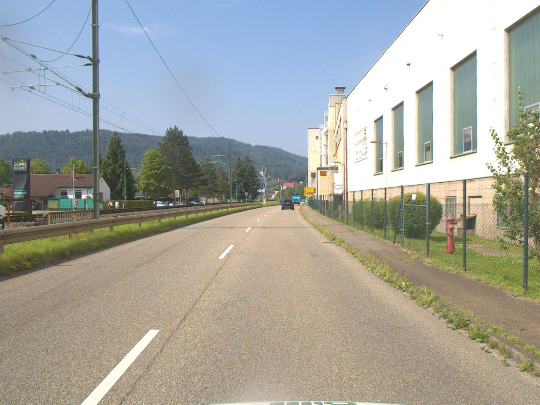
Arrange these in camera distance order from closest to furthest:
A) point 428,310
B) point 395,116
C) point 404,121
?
point 428,310, point 404,121, point 395,116

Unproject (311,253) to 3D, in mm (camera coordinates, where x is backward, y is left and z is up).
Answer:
(-15774, -1189, -1420)

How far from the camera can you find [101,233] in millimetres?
19477

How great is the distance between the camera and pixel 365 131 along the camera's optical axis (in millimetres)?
44712

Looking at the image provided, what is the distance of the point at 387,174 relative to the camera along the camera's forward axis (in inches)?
1473

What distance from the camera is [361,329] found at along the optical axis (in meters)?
6.57

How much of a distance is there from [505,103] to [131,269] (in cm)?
1460

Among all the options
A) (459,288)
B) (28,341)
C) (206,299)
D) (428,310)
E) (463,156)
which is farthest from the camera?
(463,156)

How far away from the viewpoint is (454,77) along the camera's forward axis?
25032 millimetres

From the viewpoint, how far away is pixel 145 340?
598 centimetres

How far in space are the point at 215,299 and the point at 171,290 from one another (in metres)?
1.17

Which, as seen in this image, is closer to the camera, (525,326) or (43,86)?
(525,326)

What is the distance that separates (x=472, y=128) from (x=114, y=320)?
19.5m

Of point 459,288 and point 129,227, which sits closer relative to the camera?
point 459,288

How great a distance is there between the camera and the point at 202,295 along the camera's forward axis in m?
8.78

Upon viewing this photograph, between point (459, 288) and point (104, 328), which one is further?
point (459, 288)

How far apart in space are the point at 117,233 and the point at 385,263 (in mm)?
10790

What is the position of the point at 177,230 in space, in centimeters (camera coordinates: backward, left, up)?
(-2599, 440, -128)

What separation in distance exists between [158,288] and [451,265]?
667 centimetres

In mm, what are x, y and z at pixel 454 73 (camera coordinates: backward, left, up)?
(-25058, -8570, 5710)

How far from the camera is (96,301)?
8.21 meters

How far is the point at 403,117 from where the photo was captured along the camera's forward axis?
108ft

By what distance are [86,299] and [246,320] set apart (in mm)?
2840
